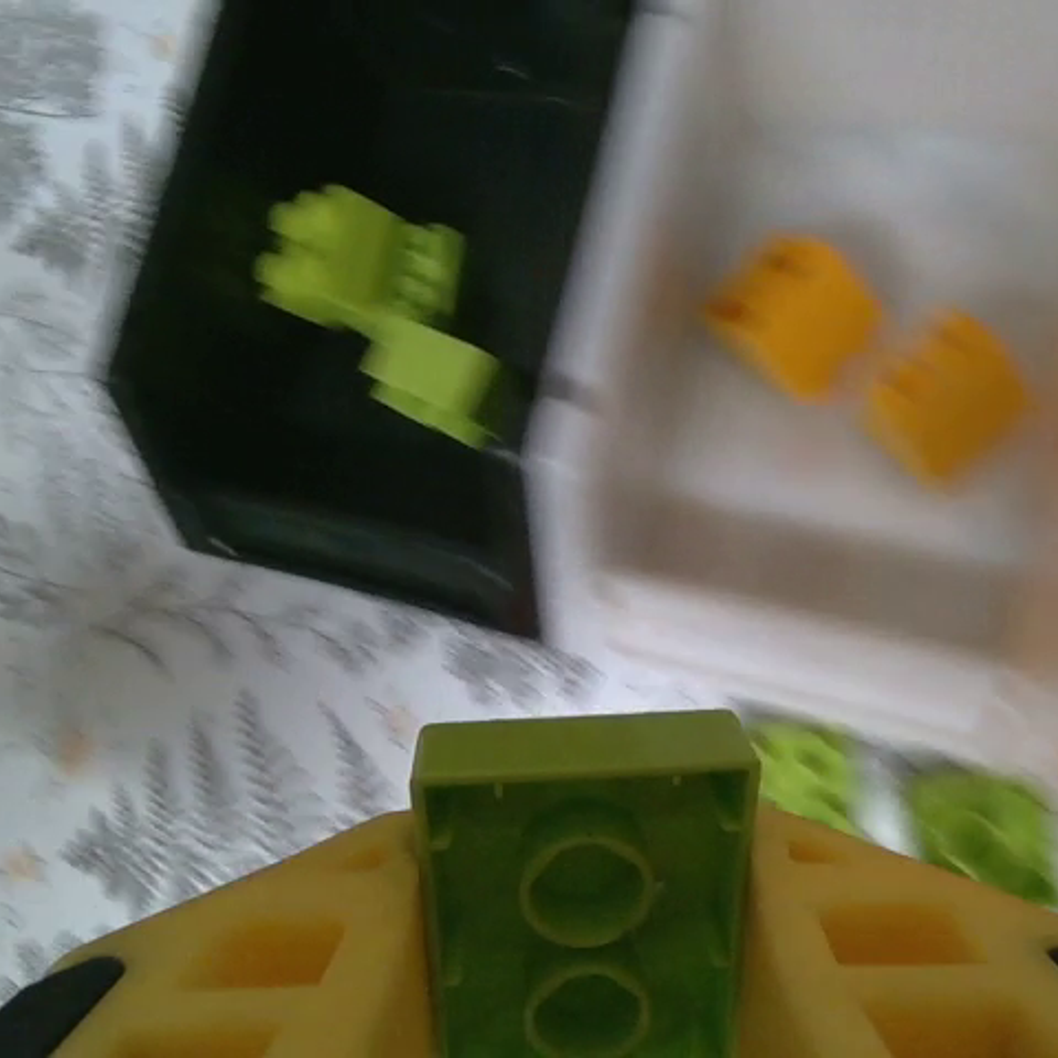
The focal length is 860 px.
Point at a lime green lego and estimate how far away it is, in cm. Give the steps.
Pixel: (611, 821)
Endpoints: (424, 884), (746, 884)
Size in the image = 746 − 424 = 322 px
Physical size ≈ 3.0 cm
Depth = focal length × physical size ÷ size in the image = 860 × 3.0 ÷ 322 = 8.0 cm
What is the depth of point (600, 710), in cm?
25.4
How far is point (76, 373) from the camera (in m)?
0.318
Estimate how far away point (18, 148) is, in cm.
34.1
